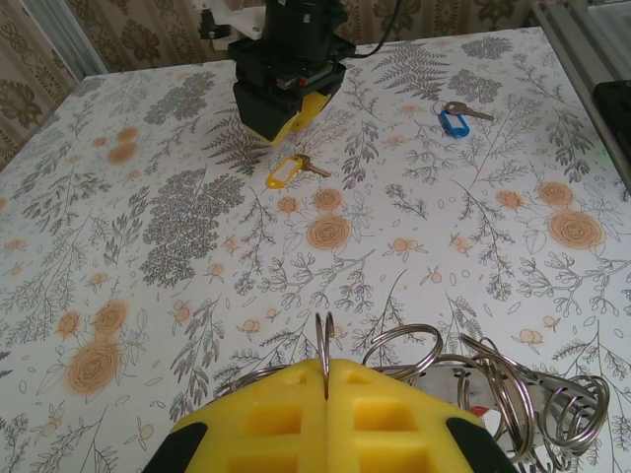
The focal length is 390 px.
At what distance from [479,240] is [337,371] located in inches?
10.59

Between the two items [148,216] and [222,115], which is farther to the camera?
[222,115]

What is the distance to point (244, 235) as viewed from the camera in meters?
0.363

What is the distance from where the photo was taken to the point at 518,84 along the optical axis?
43.8cm

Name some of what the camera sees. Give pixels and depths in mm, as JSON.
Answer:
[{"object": "blue-tagged key", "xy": [454, 121], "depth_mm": 411}]

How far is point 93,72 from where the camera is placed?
26.89 inches

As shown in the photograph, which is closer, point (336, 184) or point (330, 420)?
point (330, 420)

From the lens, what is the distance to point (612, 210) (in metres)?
0.313

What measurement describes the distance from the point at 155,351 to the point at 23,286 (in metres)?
0.176

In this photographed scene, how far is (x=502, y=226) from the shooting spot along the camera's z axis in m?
0.322

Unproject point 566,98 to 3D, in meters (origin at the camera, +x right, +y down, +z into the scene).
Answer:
(0.267, -0.150, 0.409)

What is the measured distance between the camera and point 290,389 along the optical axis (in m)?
0.074

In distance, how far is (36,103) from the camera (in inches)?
23.67

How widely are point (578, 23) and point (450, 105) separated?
0.237 metres

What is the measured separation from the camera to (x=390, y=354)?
0.270 m

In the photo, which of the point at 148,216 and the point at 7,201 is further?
the point at 7,201

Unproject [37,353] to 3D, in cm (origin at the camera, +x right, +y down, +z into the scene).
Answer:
(-23.5, 9.7, 31.8)

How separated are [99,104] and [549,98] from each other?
0.607 metres
